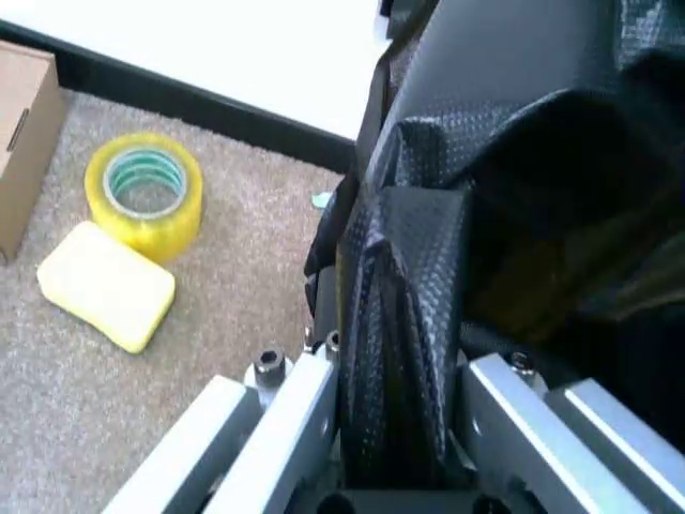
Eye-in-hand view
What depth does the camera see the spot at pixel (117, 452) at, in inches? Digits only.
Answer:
11.9
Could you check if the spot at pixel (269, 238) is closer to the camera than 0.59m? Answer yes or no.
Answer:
Yes.
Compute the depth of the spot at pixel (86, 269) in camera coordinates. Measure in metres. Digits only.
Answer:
0.341
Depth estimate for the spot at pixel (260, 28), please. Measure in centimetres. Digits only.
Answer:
43.0
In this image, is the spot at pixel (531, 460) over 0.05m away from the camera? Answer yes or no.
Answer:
Yes.
